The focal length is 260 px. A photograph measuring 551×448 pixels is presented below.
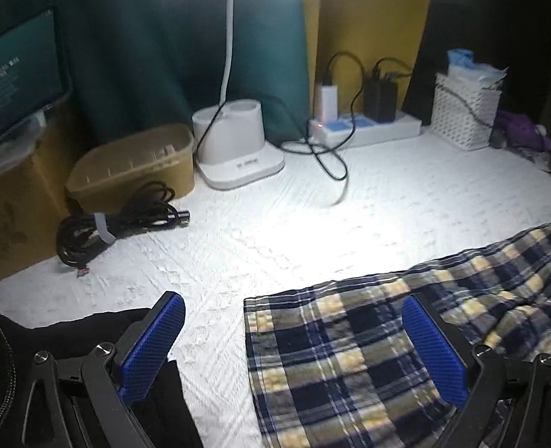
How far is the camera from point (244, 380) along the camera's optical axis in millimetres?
149

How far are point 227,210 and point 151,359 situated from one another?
20.6 cm

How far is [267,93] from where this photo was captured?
30.7 cm

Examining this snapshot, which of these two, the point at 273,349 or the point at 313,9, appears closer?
the point at 273,349

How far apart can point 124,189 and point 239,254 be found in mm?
144

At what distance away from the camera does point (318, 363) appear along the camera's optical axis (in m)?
0.147

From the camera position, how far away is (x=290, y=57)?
26.1 cm

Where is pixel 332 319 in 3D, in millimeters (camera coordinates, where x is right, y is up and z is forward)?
(38, -65, 166)

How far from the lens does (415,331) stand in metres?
0.088

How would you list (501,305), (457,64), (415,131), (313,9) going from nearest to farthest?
(501,305), (313,9), (457,64), (415,131)

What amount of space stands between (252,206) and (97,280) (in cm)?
18.0

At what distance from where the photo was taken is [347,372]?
13.9 cm

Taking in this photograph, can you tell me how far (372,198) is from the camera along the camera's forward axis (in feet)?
0.894

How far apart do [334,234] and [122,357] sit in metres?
0.205

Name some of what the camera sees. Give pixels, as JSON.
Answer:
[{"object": "black garment", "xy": [119, 329]}]

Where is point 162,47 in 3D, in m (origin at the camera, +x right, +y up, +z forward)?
(-0.140, 0.208, 0.237)

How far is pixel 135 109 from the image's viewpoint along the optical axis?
0.291m

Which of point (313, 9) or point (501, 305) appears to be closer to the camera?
point (501, 305)
